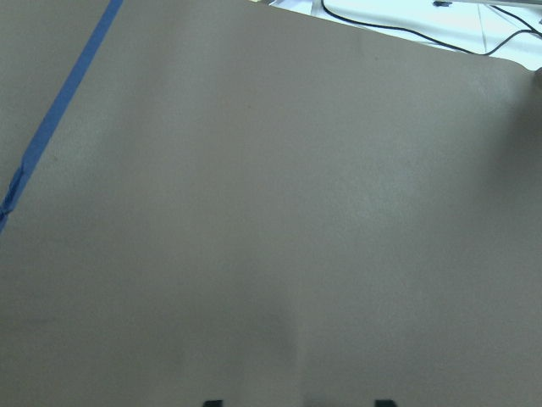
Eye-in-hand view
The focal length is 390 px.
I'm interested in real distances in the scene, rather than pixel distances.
Q1. Measure how far the spot at pixel <450, 191> and the spot at pixel <37, 227> are from each other. Tell me briefly.
A1. About 266 mm.

Q2. Tell me how far it is between the spot at pixel <525, 267> and the spot at pixel <406, 237>. Tell me briefly.
A2. Estimated: 83 mm.

Q3. What distance separates the spot at pixel <2, 393> from the spot at pixel <413, 153>? Tell me briefly.
A3. approx 284 mm

Q4. Camera-to-spot at pixel <413, 153> range? Tell me briefly.
A4. About 290 mm from the camera.

Q5. Of the spot at pixel <406, 237> and the spot at pixel <2, 393>, is the latter farther from the camera? Return a boolean.
A5. False

Q6. How far does the camera sit from the spot at pixel <37, 227>? Tell me briefly.
A6. Approximately 220 mm.

Q7. Is the spot at pixel <2, 114> at less than 420 mm from the camera? Return a boolean.
A7. True

